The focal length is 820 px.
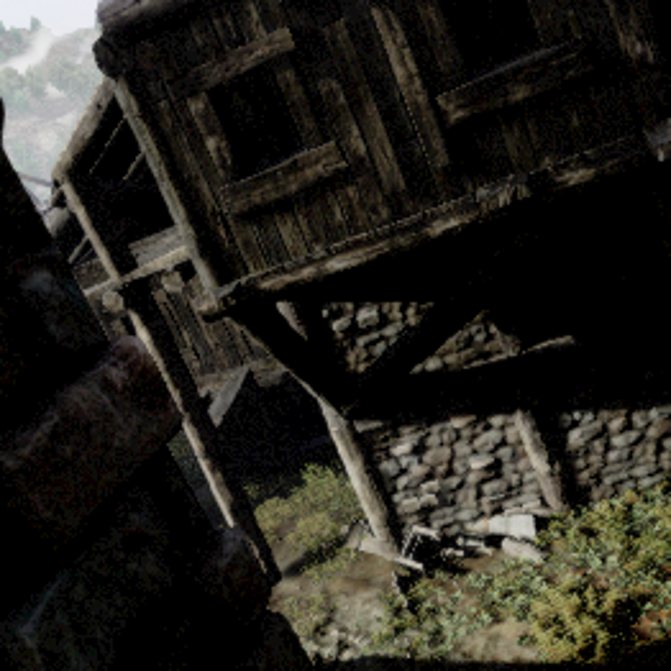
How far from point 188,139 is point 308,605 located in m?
7.14

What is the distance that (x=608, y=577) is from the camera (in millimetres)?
9722

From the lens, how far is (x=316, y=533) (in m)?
14.0

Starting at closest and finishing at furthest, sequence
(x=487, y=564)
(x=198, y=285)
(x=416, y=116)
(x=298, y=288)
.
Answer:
(x=416, y=116) < (x=298, y=288) < (x=487, y=564) < (x=198, y=285)

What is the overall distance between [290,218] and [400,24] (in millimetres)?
2128

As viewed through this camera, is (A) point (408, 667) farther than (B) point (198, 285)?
No

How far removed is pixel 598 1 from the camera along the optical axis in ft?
23.3

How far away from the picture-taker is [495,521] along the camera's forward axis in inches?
454

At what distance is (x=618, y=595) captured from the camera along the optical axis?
8.89 meters

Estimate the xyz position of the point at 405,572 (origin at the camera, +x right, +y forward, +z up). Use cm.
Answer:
(100, 1169, -339)

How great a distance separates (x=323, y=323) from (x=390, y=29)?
450 centimetres

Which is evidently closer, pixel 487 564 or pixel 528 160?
pixel 528 160

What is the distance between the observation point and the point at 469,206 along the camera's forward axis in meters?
7.88

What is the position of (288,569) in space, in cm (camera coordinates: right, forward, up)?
(-78, 1336, -384)

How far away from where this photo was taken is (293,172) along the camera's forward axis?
8.08 m

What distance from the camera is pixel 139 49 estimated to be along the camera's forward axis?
790cm

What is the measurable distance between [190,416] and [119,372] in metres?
9.33

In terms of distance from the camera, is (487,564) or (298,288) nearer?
(298,288)

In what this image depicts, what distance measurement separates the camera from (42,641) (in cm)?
235

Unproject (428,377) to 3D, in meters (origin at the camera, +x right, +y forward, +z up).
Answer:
(1.25, 11.07, -0.58)

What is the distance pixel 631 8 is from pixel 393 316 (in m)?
4.90

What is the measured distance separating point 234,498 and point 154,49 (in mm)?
7021

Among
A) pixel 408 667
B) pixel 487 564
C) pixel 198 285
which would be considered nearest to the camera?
pixel 408 667
